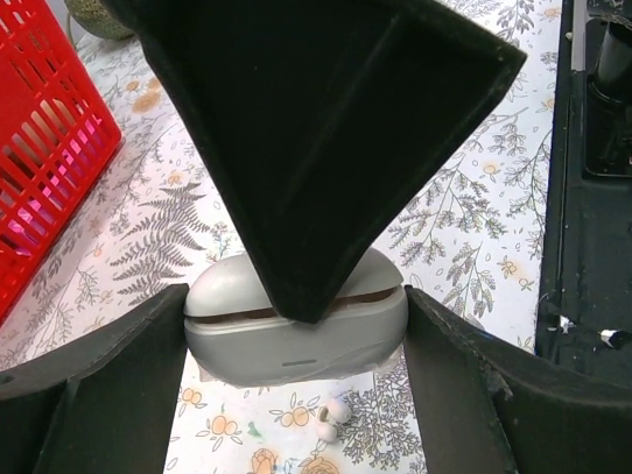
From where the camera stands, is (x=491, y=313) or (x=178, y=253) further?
(x=178, y=253)

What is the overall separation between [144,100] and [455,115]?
58.0 cm

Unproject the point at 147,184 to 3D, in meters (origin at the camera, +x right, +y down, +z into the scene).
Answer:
(-0.183, -0.057, 0.491)

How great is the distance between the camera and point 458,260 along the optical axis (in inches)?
13.76

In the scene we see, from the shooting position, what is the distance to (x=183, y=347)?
13.7 centimetres

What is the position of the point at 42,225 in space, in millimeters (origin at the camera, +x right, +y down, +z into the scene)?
(-277, -12, 451)

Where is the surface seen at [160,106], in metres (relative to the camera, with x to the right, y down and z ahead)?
(-0.197, -0.165, 0.571)

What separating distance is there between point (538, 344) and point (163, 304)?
0.267 metres

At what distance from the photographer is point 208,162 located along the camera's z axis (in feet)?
0.298

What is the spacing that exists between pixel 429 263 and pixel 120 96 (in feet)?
1.589

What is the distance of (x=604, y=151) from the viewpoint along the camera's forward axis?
0.367 m

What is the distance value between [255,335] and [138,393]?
3.6 cm

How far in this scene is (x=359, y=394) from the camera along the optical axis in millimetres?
311

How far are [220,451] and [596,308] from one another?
0.272 metres

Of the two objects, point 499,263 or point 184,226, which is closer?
point 499,263

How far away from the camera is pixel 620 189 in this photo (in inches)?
13.81

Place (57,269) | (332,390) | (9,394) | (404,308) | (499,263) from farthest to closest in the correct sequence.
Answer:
(57,269) > (499,263) > (332,390) > (404,308) > (9,394)

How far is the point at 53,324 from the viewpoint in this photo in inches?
16.28

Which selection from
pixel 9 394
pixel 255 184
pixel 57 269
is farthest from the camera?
pixel 57 269

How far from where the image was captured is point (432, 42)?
3.13 inches

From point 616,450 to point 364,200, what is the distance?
0.206ft

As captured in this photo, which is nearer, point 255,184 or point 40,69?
point 255,184

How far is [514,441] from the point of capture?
73 millimetres
